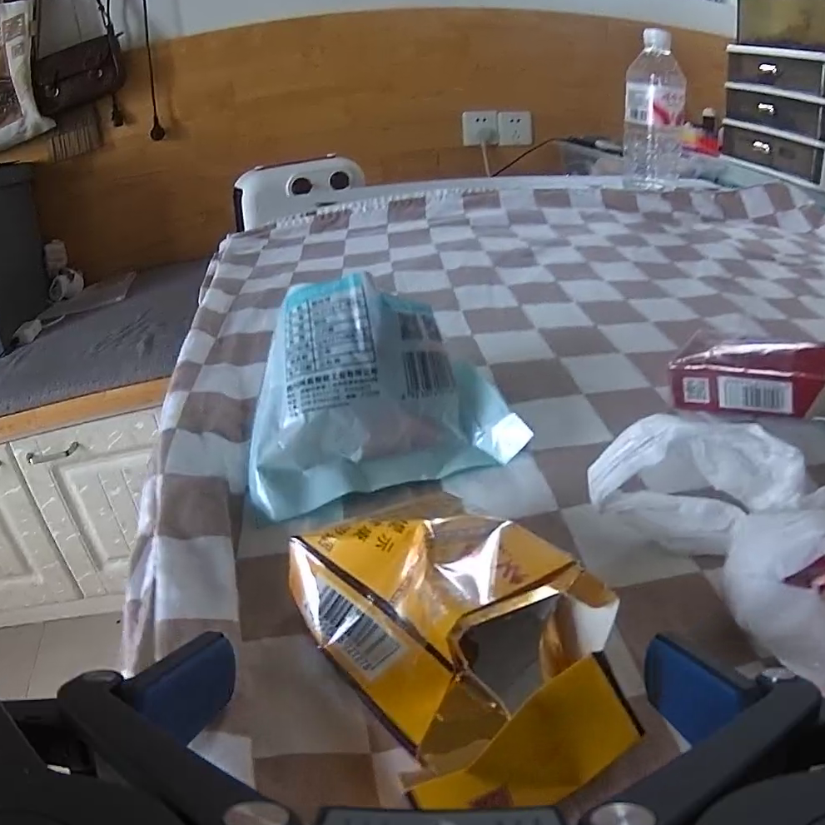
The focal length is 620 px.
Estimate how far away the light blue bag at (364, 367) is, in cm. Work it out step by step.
Actual span ≈ 8.6 cm
Edges: (340, 279), (397, 486)
Span in pixels = √((397 - 340)² + (486 - 279)²) = 215 px
Distance = focal length × actual span / span in pixels = 620 × 8.6 / 215 = 24.8 cm
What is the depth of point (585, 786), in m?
0.14
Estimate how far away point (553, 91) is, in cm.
128.2
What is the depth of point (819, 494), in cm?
17.3
